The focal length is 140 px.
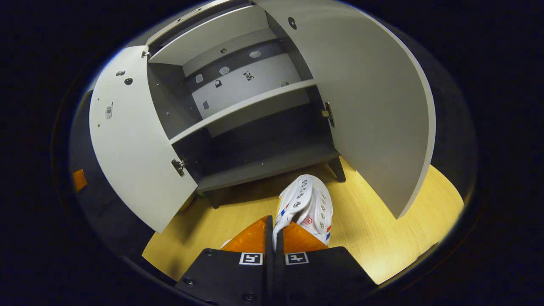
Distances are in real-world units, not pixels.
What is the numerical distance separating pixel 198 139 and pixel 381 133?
59.6 centimetres

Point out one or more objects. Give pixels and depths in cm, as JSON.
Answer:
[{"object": "bottom shelf", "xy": [263, 168], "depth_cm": 39.1}, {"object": "floor", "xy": [374, 229], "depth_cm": 19.6}]

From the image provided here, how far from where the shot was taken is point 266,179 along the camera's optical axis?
56.0 centimetres

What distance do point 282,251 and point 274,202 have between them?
1.161 feet

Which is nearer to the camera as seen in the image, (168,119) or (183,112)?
(168,119)

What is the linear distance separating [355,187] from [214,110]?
0.665m

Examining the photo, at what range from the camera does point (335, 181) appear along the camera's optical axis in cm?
40.0

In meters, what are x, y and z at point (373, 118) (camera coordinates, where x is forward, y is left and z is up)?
(0.124, -0.121, 0.051)

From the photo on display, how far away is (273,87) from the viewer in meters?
0.511

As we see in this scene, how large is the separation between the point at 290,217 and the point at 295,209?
0.011m

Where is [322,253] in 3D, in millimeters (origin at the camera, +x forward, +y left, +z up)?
(60, -31, -69)

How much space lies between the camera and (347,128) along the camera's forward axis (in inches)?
8.41

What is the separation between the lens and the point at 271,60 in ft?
1.470

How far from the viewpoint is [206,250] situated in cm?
6.1

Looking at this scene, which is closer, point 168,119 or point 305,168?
point 168,119

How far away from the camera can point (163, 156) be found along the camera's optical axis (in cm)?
31.0

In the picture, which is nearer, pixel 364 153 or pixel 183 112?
pixel 364 153

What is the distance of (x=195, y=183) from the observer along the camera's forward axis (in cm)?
40.8
